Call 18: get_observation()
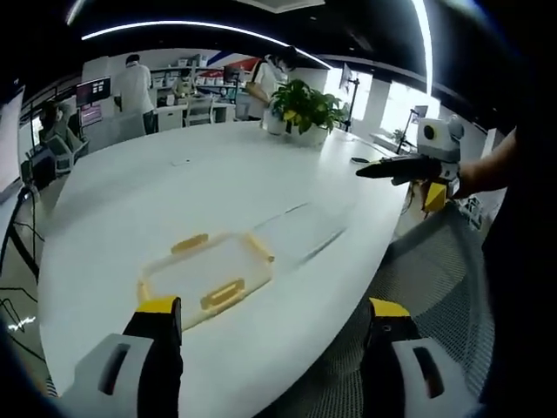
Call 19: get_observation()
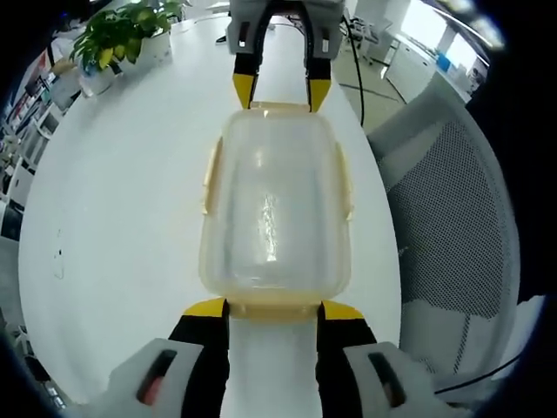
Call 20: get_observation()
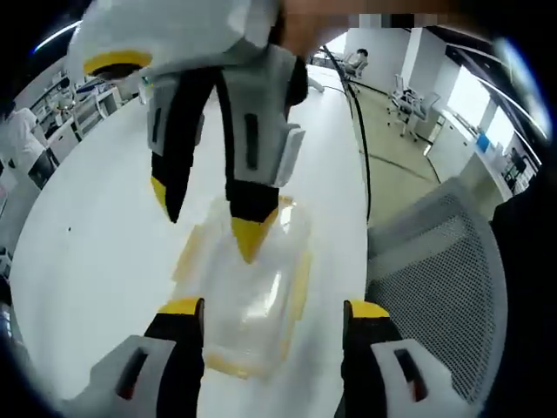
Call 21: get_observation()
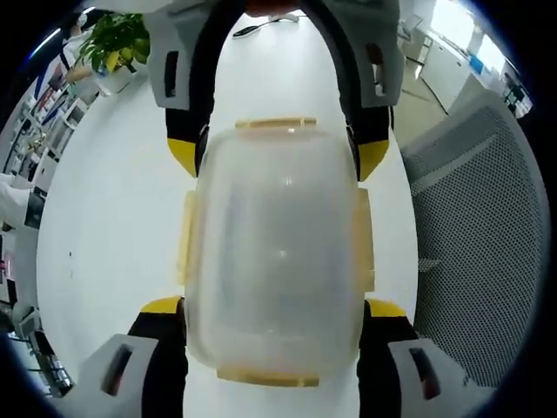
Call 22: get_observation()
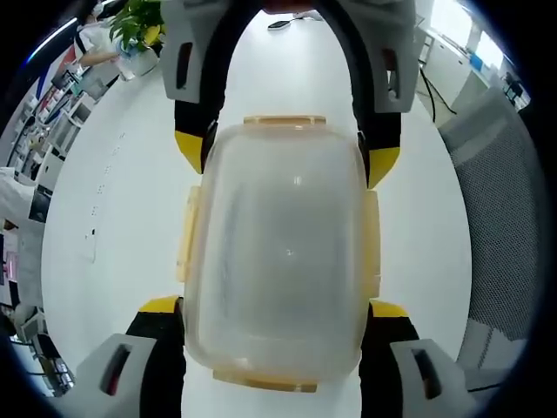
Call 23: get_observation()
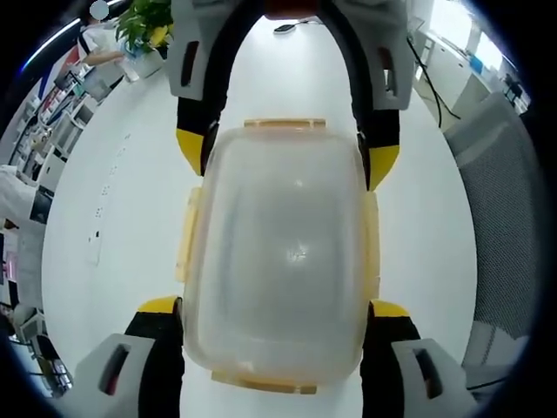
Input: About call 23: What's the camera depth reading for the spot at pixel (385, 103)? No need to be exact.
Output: 0.07 meters
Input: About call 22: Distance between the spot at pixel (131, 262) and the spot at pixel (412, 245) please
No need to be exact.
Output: 0.33 meters
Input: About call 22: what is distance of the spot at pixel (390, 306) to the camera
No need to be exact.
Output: 0.08 meters
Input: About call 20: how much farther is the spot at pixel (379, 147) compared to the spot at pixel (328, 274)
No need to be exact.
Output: 1.68 meters
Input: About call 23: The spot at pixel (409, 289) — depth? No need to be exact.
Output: 0.14 meters
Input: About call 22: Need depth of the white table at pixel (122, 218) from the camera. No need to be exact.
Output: 0.20 meters
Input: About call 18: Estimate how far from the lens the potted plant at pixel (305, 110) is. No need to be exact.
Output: 0.74 meters
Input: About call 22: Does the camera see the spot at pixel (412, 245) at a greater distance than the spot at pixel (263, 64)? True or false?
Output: false
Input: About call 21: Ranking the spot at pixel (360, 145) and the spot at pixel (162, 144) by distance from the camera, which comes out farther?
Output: the spot at pixel (162, 144)
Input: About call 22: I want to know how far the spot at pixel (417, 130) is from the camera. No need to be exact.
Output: 0.20 meters
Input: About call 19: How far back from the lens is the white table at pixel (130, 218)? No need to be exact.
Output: 0.20 meters
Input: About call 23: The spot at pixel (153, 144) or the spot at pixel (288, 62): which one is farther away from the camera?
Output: the spot at pixel (288, 62)
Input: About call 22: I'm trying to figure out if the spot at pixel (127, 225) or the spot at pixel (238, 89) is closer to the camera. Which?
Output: the spot at pixel (127, 225)
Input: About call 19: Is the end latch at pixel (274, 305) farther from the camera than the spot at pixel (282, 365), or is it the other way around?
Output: the spot at pixel (282, 365)
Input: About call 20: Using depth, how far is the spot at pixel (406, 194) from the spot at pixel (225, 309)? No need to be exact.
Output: 1.90 meters
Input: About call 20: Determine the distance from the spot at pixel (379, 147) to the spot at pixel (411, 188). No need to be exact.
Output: 0.67 meters
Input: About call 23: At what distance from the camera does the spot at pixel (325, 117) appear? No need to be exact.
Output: 0.22 meters
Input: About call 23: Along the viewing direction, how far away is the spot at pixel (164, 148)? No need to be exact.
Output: 0.23 meters
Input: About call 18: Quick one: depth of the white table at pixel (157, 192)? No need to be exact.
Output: 0.38 meters
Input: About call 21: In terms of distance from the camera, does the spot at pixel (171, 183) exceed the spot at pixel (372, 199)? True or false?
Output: true
